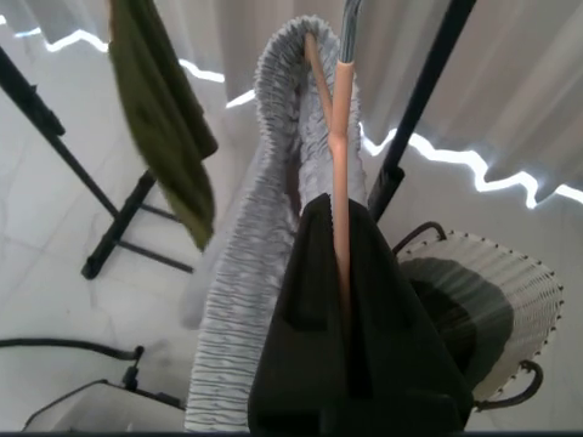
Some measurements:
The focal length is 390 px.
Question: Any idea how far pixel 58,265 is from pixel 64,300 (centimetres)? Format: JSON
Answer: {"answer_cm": 12.2}

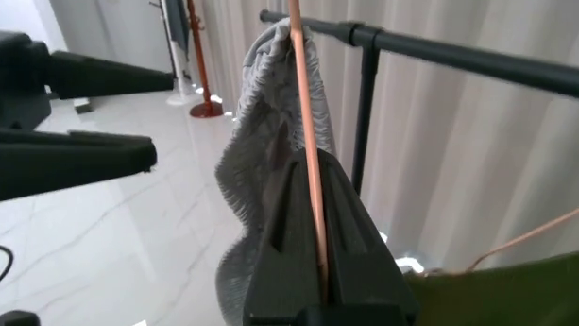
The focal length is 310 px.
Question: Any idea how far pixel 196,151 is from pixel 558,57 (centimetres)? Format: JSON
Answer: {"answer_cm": 224.2}

